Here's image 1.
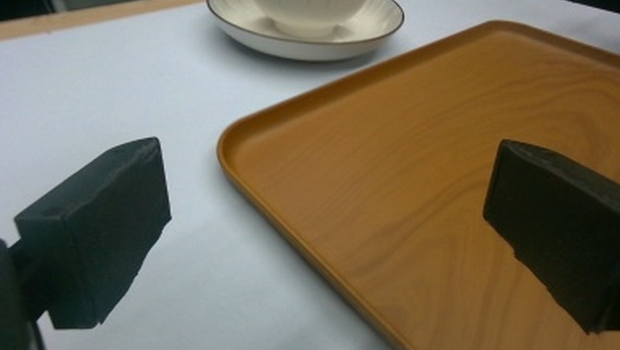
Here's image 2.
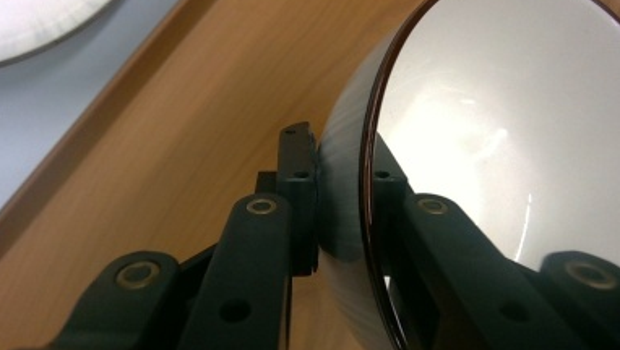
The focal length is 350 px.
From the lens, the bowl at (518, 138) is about 15 cm away.
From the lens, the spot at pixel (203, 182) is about 16 cm away.
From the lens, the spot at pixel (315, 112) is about 17 cm away.
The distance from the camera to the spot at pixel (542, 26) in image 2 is 12 cm.
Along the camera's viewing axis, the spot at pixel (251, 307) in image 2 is 5 cm out.
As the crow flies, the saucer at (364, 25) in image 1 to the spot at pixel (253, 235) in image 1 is 27 cm.
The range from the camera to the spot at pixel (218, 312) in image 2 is 5 cm.
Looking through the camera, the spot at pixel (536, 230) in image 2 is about 15 cm away.
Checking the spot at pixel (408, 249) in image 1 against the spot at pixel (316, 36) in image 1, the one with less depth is the spot at pixel (408, 249) in image 1.
